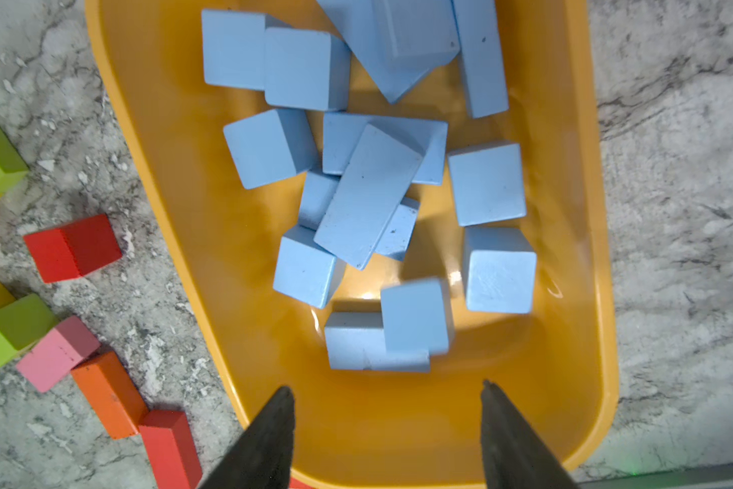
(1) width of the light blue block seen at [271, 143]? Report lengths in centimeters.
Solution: I'd estimate 3.9 centimeters.
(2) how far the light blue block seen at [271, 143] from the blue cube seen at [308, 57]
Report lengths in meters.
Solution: Roughly 0.040 meters.
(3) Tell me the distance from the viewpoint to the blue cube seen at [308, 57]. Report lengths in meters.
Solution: Close to 0.144 meters.
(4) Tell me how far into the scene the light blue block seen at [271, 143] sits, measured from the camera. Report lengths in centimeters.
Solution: The camera is 15.8 centimeters from the light blue block seen at [271, 143].
